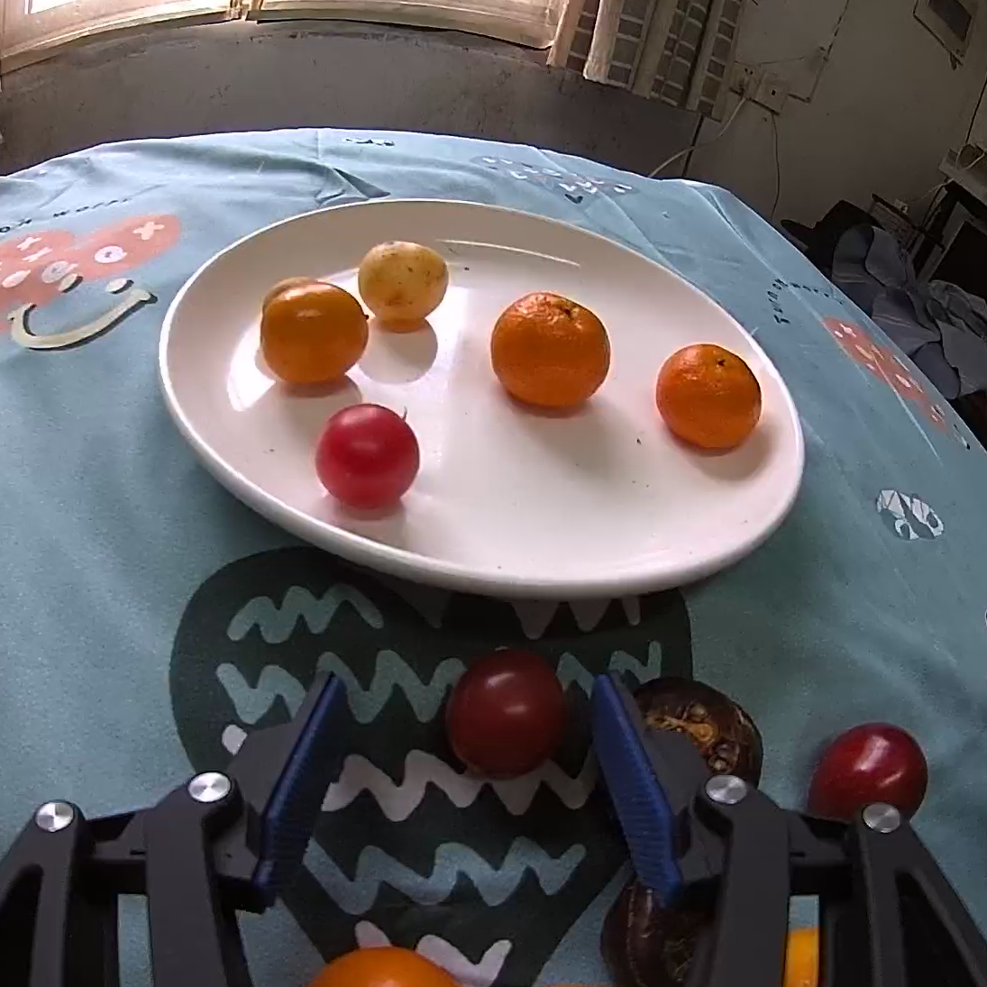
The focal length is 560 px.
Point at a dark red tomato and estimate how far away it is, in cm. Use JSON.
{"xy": [507, 723], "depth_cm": 11.7}
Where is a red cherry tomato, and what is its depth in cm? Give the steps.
Position in the image: (366, 456)
Endpoints: (343, 505), (391, 410)
Size in the image = √((391 - 343)² + (505 - 410)²) = 106 px
True size ≈ 2.9 cm
Distance from the camera = focal length · true size / size in the image = 560 · 2.9 / 106 = 15.3 cm
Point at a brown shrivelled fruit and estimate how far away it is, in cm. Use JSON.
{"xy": [704, 721], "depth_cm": 12.4}
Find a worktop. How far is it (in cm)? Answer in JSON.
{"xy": [18, 525], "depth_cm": 13.3}
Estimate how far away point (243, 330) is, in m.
0.201
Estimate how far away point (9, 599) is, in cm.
11.9
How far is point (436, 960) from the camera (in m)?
0.097
